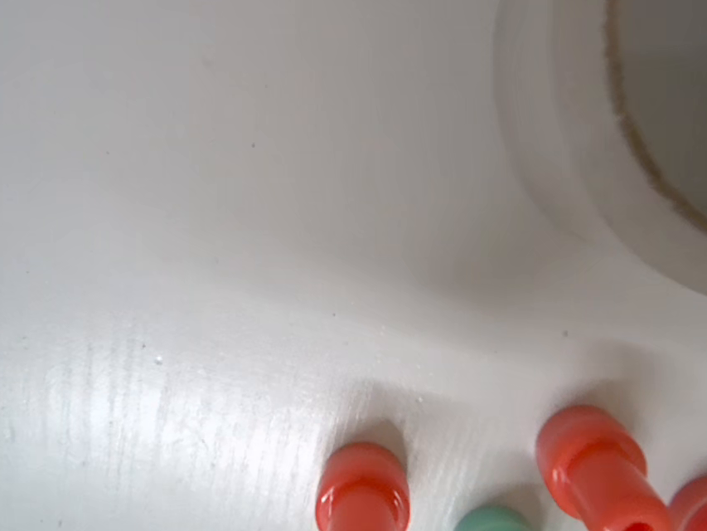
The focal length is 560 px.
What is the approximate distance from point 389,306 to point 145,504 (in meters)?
0.092

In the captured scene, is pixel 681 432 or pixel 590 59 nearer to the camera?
pixel 590 59

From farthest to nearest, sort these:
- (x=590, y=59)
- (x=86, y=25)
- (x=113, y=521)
(x=113, y=521) > (x=86, y=25) > (x=590, y=59)

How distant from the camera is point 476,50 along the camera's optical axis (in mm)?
139

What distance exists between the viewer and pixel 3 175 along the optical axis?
0.144m

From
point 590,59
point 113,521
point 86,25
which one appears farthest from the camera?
point 113,521

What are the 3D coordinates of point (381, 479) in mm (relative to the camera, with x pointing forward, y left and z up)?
(146, -8, -54)

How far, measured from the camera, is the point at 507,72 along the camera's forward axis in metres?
0.138

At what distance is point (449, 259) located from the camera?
0.148 metres

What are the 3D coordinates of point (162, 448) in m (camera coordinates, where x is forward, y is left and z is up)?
(0.158, 0.055, -0.050)

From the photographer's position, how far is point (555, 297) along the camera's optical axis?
0.492 ft

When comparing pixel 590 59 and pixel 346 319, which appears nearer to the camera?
pixel 590 59

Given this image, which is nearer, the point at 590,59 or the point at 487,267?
the point at 590,59

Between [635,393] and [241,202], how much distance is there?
120 millimetres

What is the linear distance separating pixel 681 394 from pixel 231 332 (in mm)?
128

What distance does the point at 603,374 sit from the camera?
15.4 centimetres

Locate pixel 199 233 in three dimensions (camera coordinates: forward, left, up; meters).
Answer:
(0.147, 0.040, 0.007)

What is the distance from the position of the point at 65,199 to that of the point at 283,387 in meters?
0.073

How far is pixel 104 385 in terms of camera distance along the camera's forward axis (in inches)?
6.08

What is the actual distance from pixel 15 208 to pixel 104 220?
0.074 feet

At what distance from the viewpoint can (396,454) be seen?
15.8cm

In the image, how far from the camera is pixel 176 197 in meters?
0.145

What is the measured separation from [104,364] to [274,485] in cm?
5.8
